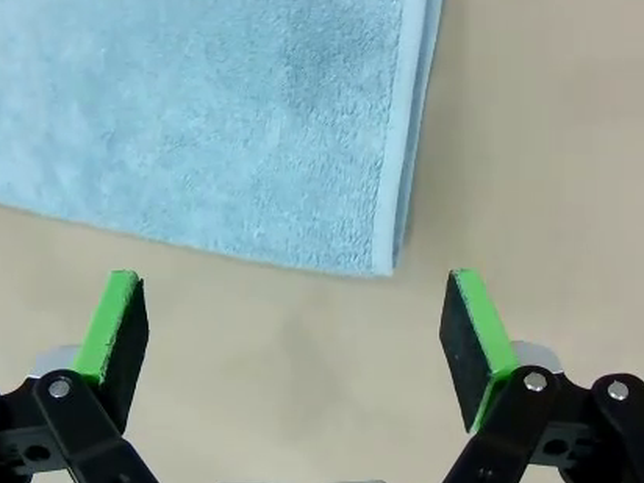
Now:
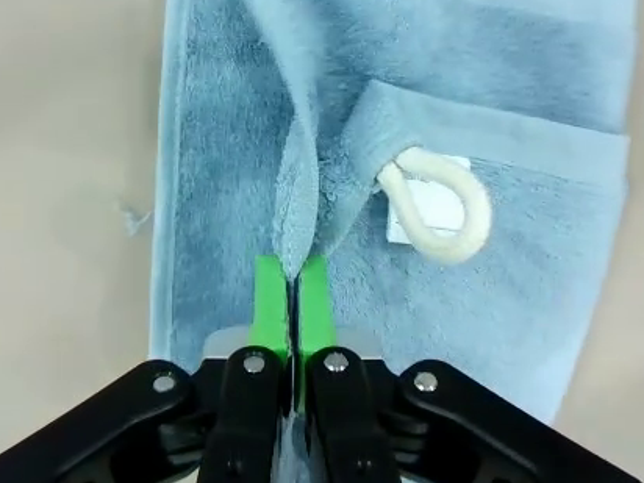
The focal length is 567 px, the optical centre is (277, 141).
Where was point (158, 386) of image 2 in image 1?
on the gripper
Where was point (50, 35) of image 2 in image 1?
out of view
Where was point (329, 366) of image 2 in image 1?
on the gripper
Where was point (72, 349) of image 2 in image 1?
out of view
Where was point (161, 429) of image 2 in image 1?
on the gripper
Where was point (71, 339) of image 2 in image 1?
out of view
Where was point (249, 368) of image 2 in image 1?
on the gripper
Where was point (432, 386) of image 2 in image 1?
on the gripper
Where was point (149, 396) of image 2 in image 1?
on the gripper
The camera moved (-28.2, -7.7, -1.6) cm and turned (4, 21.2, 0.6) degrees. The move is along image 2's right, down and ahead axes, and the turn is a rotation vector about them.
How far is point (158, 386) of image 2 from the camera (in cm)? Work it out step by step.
Match in image 1: it moves with the camera, so can't triangulate
Estimated depth ≈ 9.8 cm
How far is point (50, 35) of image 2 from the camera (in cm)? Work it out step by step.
Match in image 1: out of view, so can't triangulate
Estimated depth ≈ 18.6 cm
